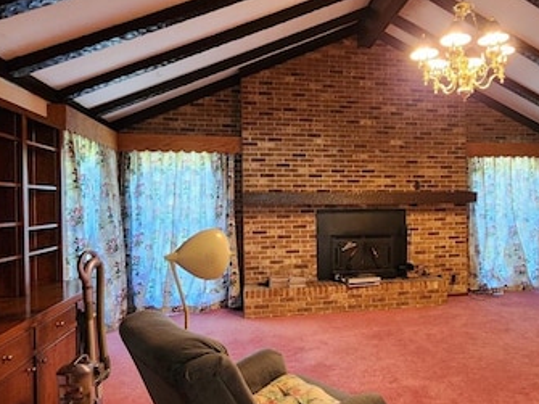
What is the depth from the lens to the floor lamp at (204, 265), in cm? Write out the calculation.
Edges: (218, 228), (188, 329)
Real size parallel to the image plane ~ 42.3 cm
Apparent size = sqrt((218 - 188)**2 + (329 - 228)**2) = 105 px
Focal length ~ 490 px
Depth = focal length * real size / apparent size = 490 * 42.3 / 105 = 197.4 cm
